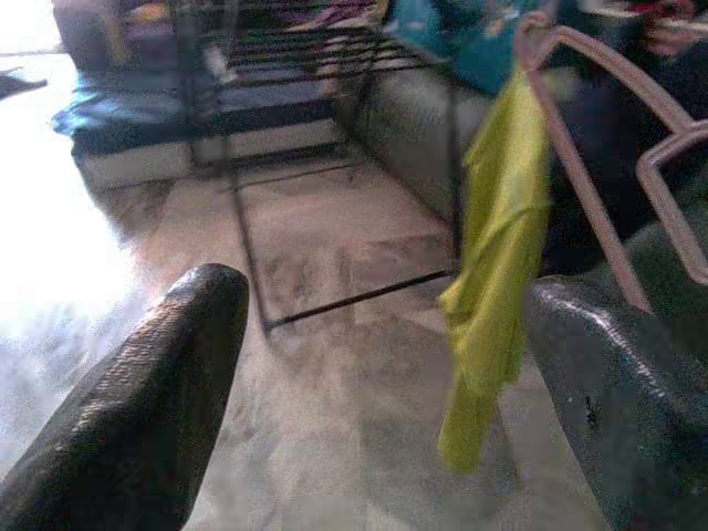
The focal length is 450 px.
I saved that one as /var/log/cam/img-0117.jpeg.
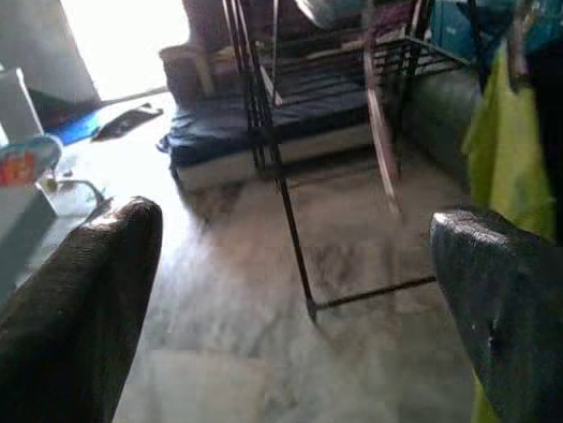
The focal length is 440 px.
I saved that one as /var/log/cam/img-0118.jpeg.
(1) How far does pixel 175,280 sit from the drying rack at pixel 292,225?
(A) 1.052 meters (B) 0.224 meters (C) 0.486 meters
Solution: (C)
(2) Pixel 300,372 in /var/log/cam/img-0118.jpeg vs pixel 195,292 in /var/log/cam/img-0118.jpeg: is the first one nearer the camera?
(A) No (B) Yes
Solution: (B)
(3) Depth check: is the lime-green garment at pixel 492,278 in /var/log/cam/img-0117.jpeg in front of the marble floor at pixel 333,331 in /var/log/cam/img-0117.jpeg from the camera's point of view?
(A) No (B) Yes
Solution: (B)
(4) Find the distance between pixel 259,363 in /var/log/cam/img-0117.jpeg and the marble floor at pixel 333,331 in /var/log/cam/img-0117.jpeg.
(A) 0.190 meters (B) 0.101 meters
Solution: (A)
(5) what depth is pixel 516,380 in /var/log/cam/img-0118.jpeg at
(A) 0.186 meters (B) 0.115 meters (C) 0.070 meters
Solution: (C)
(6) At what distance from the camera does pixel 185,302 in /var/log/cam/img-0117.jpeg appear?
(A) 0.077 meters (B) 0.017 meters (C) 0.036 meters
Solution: (A)
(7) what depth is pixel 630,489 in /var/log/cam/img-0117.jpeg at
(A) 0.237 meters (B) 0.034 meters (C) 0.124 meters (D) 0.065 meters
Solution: (D)
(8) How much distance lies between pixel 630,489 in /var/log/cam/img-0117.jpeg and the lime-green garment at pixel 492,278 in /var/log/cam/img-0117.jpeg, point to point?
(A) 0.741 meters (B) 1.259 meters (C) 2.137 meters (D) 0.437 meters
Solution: (D)
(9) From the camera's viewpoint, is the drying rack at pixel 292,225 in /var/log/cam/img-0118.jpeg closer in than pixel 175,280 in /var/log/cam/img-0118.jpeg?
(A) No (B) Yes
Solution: (B)
